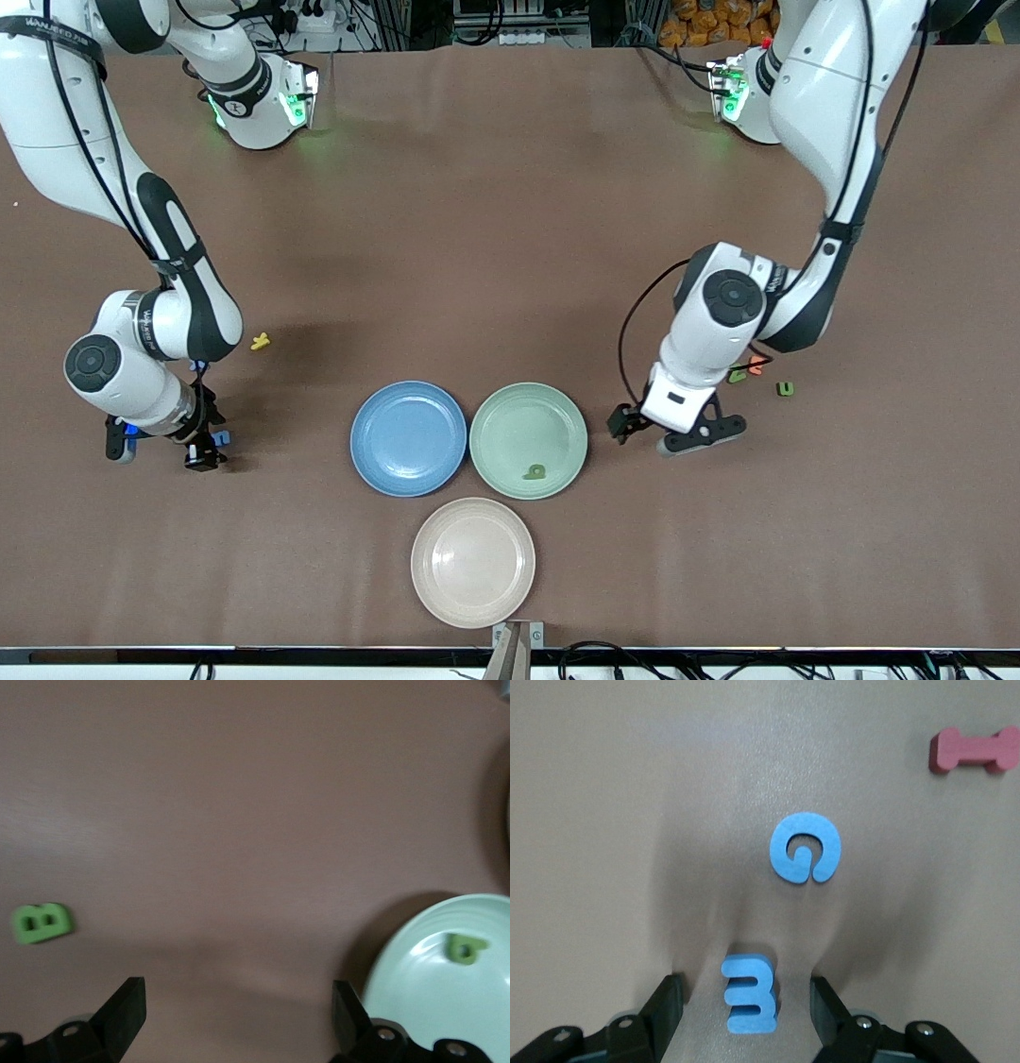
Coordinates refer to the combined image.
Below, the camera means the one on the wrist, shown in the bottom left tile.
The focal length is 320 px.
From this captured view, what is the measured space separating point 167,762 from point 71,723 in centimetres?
7.2

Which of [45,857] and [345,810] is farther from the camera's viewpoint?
[345,810]

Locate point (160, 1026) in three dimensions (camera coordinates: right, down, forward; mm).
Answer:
(-68, 111, 226)

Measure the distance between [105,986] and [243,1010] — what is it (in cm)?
10.1

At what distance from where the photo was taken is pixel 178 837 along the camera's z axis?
0.780ft

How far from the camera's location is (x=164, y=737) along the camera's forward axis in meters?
0.241

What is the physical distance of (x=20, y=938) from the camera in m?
0.209

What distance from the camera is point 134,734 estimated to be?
0.238 meters

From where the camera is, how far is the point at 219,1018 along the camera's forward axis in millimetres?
233

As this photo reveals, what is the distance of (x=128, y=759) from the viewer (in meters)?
0.236

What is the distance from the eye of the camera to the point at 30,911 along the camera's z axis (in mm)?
212

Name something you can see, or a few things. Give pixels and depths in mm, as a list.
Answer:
- green plate (421, 1003): 253 mm

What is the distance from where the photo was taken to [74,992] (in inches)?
8.66

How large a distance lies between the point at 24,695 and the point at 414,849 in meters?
0.320

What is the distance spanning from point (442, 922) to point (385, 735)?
16.3 cm

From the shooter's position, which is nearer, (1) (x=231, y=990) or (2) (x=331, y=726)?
(1) (x=231, y=990)

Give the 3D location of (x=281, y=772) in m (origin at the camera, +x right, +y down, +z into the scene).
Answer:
(0.021, -0.079, 0.253)

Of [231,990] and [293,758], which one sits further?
[293,758]
